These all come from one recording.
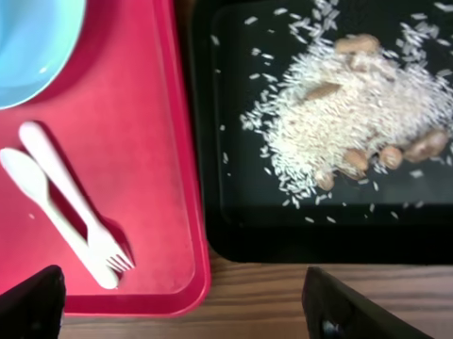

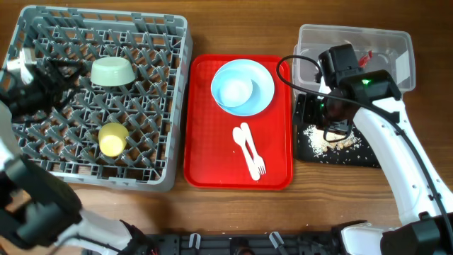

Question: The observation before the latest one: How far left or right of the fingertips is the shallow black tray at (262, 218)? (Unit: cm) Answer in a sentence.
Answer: The off-center distance of the shallow black tray at (262, 218) from the gripper centerline is 6 centimetres to the right.

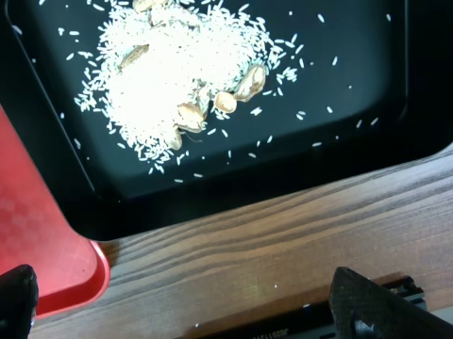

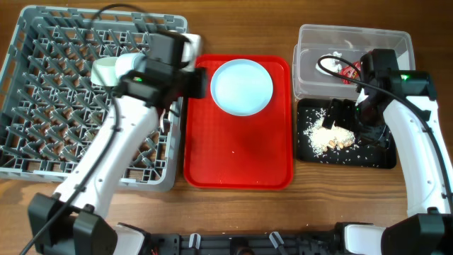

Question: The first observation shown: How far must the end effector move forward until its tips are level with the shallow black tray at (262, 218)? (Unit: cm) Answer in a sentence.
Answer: The forward offset of the shallow black tray at (262, 218) from the gripper's fingertips along the tool axis is 14 centimetres.

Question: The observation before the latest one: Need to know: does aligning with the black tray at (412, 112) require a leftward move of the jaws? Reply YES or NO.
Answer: NO.

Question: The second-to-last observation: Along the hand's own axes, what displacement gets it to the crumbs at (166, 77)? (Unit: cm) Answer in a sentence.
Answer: Along the gripper's own axes, the crumbs at (166, 77) are offset from the fingertips by 1 centimetre to the left, 4 centimetres up and 14 centimetres forward.

